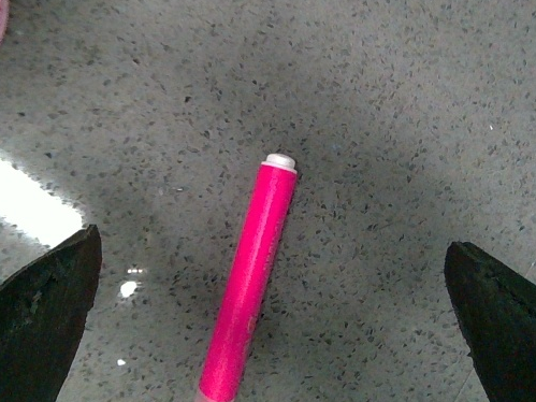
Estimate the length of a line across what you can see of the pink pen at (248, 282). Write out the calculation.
Real size: about 1.4 cm
Edges: (229, 277), (264, 287)
Size in pixels = sqrt((264 - 229)^2 + (287 - 277)^2) = 36 px
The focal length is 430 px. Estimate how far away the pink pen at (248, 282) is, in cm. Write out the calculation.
Distance = focal length * real size / size in pixels = 430 * 1.4 / 36 = 16.7 cm
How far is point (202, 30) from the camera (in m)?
0.179
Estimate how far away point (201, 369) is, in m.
0.169
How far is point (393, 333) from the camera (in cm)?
18.3
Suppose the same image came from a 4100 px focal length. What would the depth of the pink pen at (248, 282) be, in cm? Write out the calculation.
Distance = focal length * real size / size in pixels = 4100 * 1.4 / 36 = 159.4 cm
